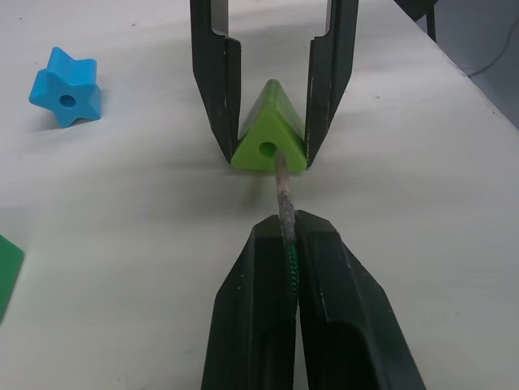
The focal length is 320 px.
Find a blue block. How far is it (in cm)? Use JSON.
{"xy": [66, 88], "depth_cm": 16.3}
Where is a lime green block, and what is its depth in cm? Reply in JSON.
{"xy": [272, 125], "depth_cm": 12.3}
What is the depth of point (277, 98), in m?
0.130
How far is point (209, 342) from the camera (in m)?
0.060
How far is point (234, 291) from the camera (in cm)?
6.7
